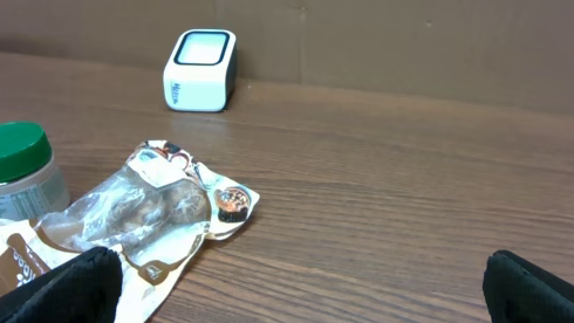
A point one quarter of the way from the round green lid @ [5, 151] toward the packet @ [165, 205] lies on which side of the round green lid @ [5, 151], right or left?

right

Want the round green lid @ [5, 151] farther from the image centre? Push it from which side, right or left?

right

